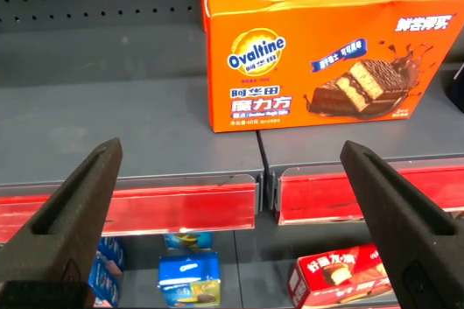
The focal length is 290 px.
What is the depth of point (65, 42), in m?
0.387
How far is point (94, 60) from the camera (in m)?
0.349
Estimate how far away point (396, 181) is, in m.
0.095
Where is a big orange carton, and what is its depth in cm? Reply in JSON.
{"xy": [328, 66], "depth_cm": 21.0}
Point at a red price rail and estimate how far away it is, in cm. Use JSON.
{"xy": [153, 206], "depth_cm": 22.3}
